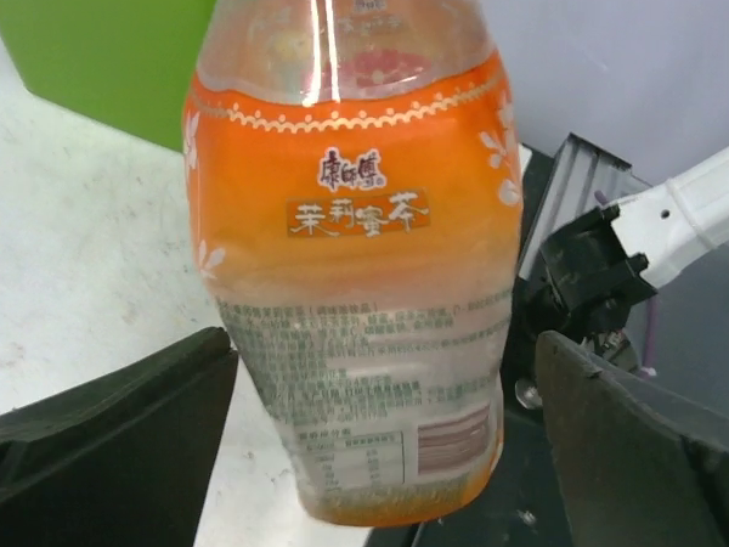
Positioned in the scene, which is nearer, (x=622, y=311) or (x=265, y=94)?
(x=265, y=94)

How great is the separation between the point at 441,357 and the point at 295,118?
0.056 m

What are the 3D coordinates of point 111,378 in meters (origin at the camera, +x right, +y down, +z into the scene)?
(-0.049, 0.020, 0.105)

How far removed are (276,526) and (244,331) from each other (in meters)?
0.323

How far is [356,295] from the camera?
0.336 feet

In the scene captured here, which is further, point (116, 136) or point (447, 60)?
point (116, 136)

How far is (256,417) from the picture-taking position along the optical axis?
42.0 cm

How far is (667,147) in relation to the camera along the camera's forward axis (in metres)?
0.642

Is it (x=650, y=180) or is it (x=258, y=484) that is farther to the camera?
(x=650, y=180)

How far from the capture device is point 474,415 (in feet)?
0.406

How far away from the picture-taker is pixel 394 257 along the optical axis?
0.098m

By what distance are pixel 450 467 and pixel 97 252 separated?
0.430m

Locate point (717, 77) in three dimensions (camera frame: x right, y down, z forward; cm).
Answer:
(39.5, -21.9, 55.9)

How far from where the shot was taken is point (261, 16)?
96 mm

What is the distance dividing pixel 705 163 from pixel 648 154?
0.338 m

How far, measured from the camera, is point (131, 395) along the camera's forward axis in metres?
0.095

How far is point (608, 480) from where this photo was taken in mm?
83

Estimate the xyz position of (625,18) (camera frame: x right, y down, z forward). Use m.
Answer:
(0.288, -0.281, 0.561)

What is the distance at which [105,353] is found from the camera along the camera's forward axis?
425mm

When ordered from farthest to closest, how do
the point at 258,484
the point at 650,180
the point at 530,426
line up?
1. the point at 650,180
2. the point at 530,426
3. the point at 258,484

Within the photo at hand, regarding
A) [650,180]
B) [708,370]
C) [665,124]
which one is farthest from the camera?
[650,180]

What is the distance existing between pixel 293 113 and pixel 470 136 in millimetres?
32

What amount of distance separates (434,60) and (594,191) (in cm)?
62.3
